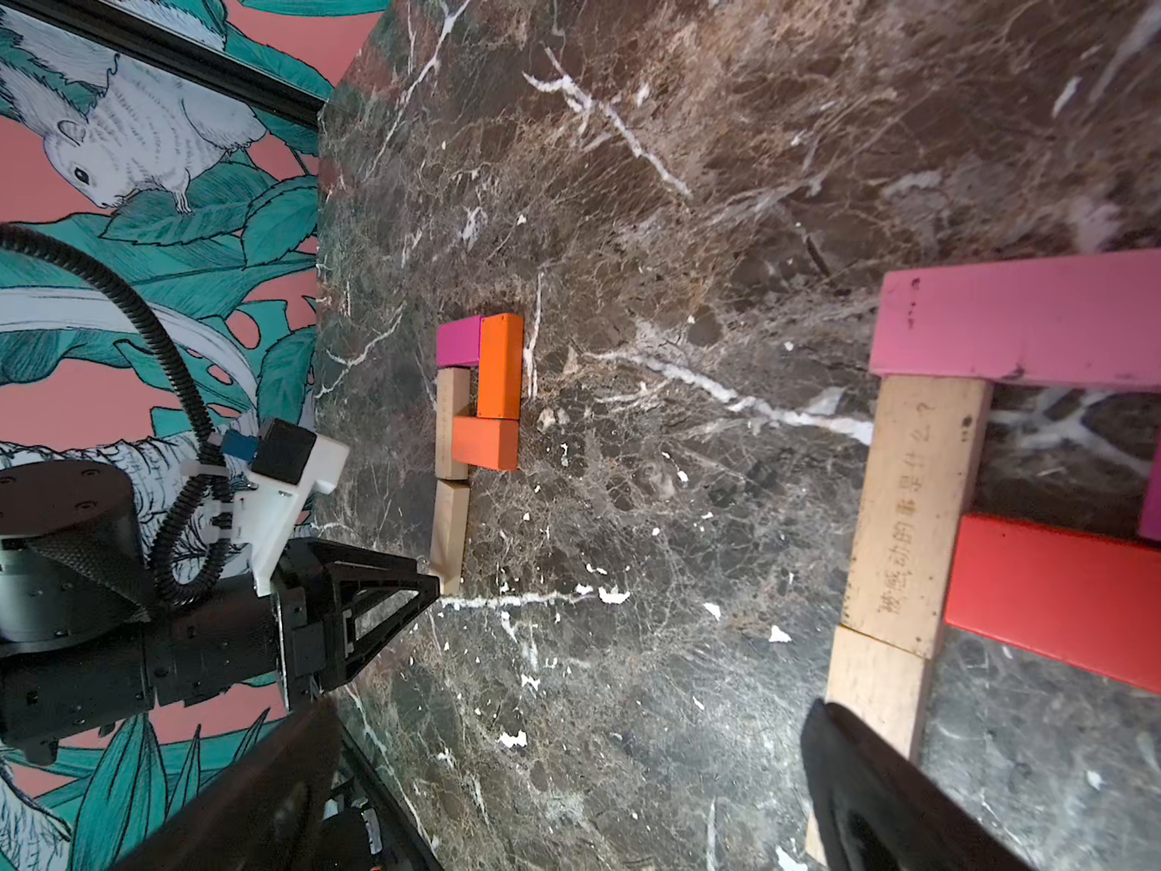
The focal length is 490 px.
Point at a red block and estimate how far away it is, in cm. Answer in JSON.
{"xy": [1024, 570], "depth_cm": 12.4}
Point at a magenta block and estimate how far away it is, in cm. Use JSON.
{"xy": [458, 337], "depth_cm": 34.3}
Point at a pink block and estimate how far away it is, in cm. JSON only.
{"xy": [1077, 321], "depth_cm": 11.8}
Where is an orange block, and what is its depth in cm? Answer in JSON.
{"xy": [501, 331], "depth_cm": 30.3}
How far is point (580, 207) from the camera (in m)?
0.271
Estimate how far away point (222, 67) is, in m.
0.599
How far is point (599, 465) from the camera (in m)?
0.259
